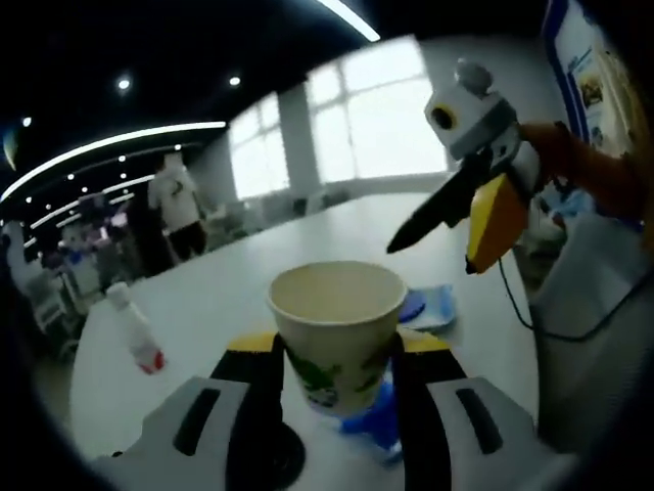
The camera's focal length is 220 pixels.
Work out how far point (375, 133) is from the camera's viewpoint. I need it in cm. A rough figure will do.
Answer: 233cm or so.
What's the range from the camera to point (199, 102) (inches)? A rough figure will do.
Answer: It's 110in away.
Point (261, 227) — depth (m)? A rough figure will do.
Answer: Roughly 2.52m from the viewpoint.
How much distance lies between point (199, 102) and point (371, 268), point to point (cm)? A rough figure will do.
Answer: About 446cm apart.
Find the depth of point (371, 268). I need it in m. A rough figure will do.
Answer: About 0.12m.
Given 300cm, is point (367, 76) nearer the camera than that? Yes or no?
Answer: Yes.
